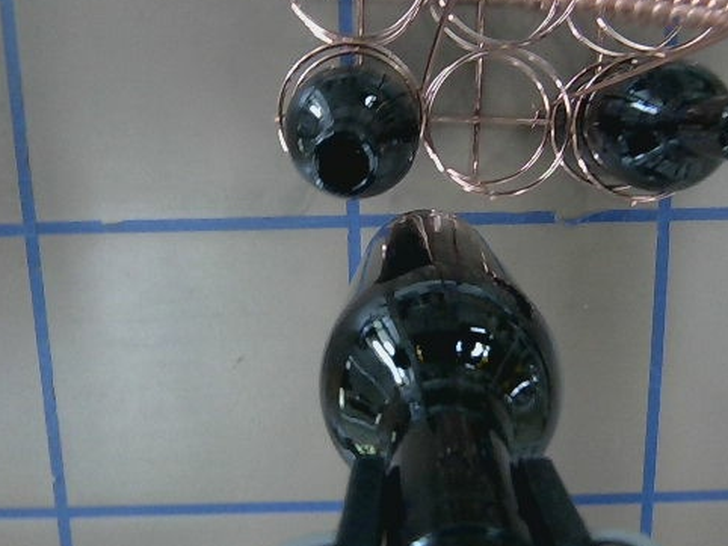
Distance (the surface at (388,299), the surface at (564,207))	349 mm
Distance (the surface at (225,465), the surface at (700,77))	448 mm
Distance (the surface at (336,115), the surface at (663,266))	317 mm
